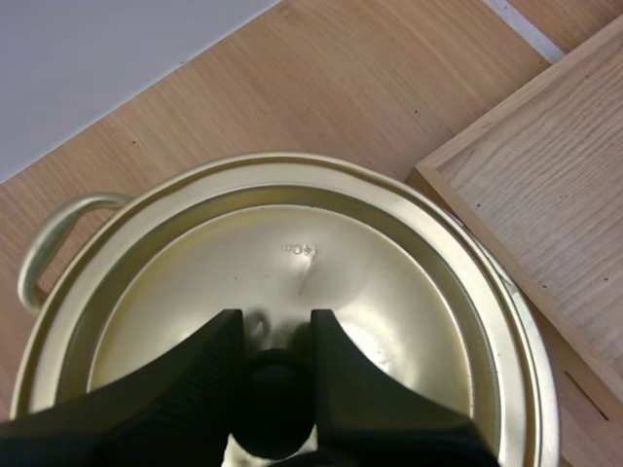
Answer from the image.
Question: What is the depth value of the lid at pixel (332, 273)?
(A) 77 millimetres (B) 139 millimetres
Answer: (B) 139 millimetres

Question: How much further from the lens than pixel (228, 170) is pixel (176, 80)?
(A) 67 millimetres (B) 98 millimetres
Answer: (B) 98 millimetres

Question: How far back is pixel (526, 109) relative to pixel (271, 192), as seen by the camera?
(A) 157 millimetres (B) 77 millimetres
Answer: (B) 77 millimetres

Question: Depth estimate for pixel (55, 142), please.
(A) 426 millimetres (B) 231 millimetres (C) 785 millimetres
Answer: (B) 231 millimetres

